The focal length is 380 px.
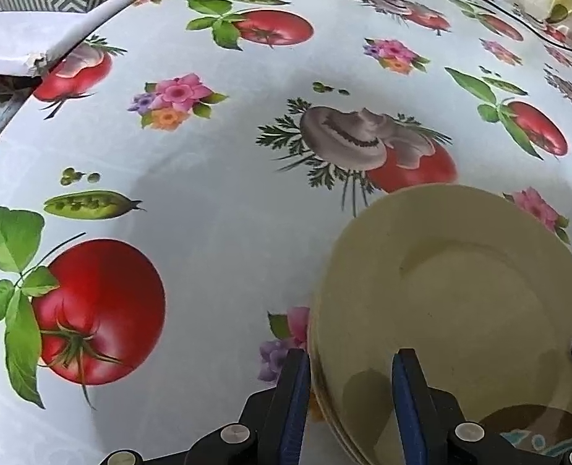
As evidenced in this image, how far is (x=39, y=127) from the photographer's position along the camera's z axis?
201mm

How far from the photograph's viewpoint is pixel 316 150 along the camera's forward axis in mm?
211

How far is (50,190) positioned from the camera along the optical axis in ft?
0.58

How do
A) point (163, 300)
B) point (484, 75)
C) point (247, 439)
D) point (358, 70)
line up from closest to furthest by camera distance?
point (247, 439), point (163, 300), point (358, 70), point (484, 75)

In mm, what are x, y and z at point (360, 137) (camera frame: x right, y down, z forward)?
(43, -58, 222)

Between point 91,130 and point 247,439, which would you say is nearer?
point 247,439

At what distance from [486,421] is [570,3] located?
2.219ft

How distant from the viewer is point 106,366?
0.449 ft

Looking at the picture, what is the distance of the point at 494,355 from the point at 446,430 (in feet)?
0.26

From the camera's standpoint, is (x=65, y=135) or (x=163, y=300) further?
(x=65, y=135)

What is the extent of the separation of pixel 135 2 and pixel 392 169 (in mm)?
280

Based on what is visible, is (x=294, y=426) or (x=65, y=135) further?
(x=65, y=135)

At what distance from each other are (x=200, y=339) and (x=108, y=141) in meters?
0.13

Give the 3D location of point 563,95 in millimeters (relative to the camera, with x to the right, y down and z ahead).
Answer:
(306, -167, 329)

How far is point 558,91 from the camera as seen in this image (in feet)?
1.08

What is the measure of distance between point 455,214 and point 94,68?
0.26 meters

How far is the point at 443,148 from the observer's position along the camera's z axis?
22.9cm

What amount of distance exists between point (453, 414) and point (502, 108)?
0.29 m

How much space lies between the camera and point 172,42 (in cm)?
25.8

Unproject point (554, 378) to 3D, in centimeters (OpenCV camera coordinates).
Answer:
(11.7, 6.4, 12.8)

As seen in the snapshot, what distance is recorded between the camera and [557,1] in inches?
17.00

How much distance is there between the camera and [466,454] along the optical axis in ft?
0.20

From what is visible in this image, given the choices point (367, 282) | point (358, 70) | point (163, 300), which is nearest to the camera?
point (367, 282)
